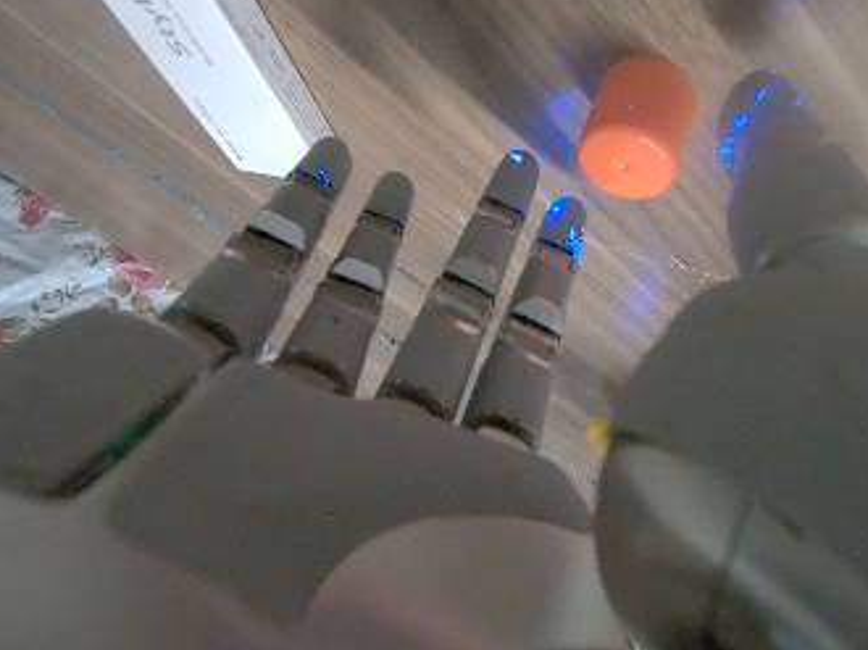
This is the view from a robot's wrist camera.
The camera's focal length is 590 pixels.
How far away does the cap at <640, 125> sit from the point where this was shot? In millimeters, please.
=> 142
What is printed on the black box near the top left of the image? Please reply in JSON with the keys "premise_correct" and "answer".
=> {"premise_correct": false, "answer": "The box near the top left is white rather than black; the large printed text that is visible on it begins with \"Sty\"."}
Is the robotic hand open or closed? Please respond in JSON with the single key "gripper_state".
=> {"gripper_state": "open"}
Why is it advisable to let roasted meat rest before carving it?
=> Resting allows the juices to redistribute, so that less liquid is lost when the meat is carved.
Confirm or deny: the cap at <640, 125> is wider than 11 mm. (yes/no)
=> yes
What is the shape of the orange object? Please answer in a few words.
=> Roughly cylindrical.
